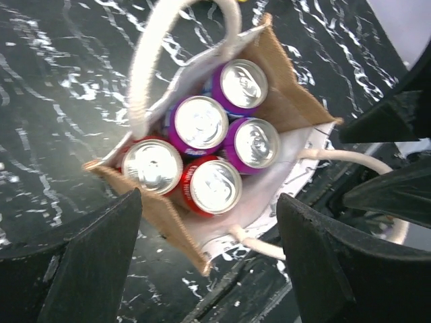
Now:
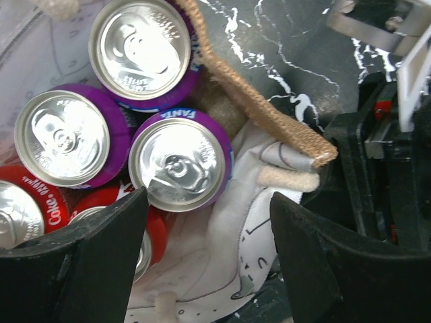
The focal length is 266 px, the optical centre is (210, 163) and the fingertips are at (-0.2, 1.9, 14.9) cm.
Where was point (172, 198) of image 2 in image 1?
[253, 160]
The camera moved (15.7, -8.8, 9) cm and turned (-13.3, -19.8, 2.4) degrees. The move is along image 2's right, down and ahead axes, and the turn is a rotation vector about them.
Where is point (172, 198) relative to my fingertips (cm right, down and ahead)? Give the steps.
In image 1: (253, 160)
Lens distortion: small
With the camera's turn undone = (253, 160) rotated by (13.3, 19.8, -2.4) degrees = (360, 87)
Disparity in x = 360 - 172 = 188 px
Pixels from centre = 360 - 210 = 150 px
Depth = (focal length * move right - pixels from centre * move ahead) / disparity = (266 * 15.7 - 150 * 9) / 188 = (4176.2 - 1350) / 188 = 2826.2 / 188 = 15.0 cm
Right of the camera = (x - centre x) * depth / focal length = (172 - 210) * 15.0 / 266 = -2.1 cm
Down from the camera = (y - centre y) * depth / focal length = (198 - 163) * 15.0 / 266 = 2.0 cm
Offset = (right, down, depth) - fingertips = (-2.1, 2.0, 15.0) - (-0.2, 1.9, 14.9) = (-1.9, 0.1, 0.1) cm
If I closed now, would that point be between the fingertips? yes
